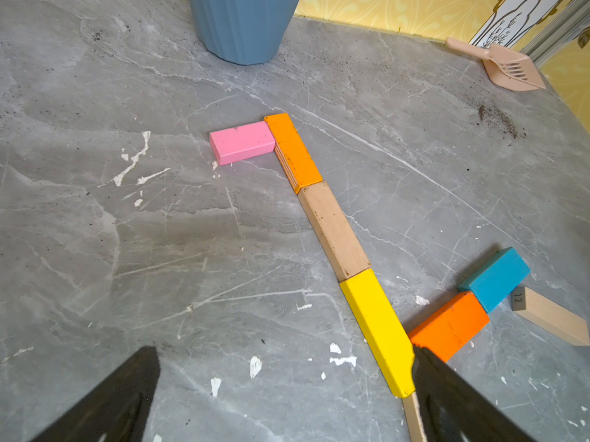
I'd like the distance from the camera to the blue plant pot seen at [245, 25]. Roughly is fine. Approximately 26 cm.
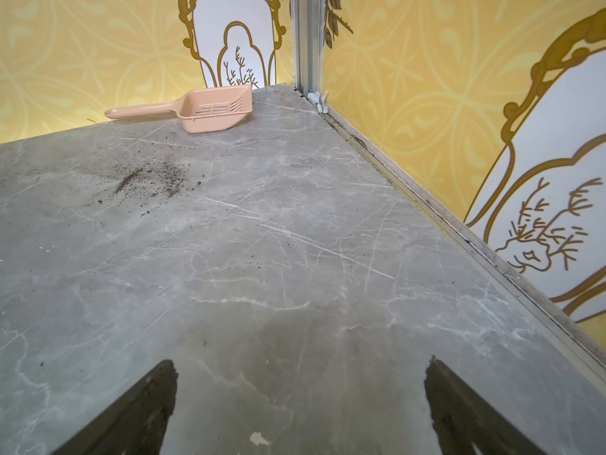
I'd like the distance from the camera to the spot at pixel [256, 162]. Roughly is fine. Approximately 30 cm.
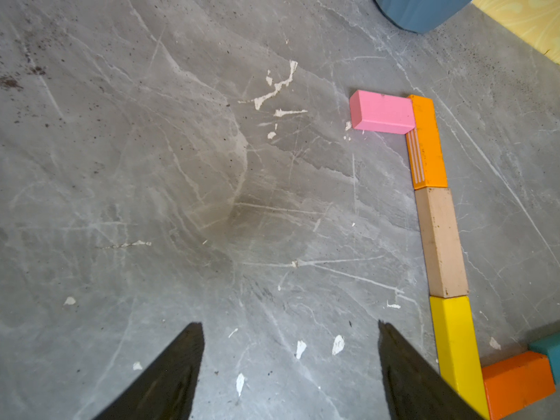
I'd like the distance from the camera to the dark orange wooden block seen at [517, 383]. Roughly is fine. Approximately 20 cm.
